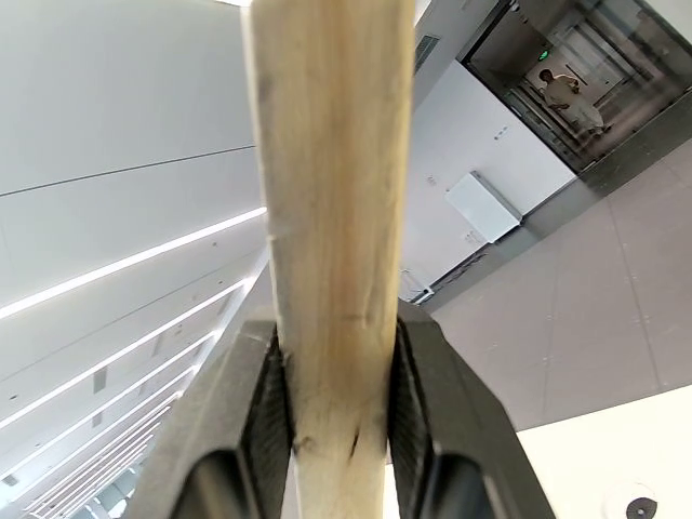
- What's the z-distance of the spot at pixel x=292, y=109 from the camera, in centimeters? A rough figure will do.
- I'd estimate 5 centimeters.
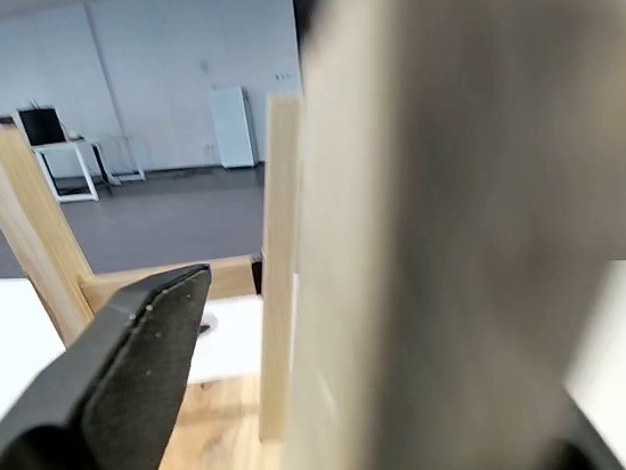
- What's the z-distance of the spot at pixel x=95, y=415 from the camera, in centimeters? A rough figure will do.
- I'd estimate 5 centimeters.
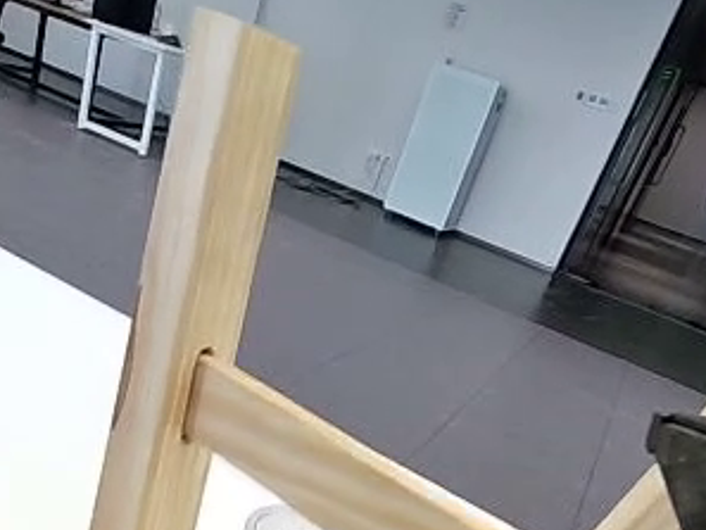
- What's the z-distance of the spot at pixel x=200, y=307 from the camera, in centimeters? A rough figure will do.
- I'd estimate 20 centimeters.
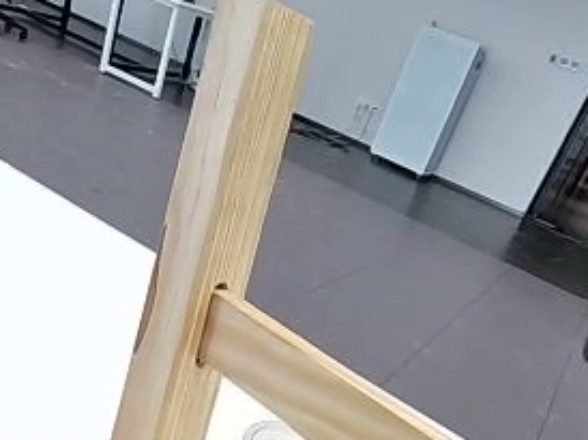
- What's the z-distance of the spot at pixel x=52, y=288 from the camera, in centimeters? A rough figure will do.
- I'd estimate 45 centimeters.
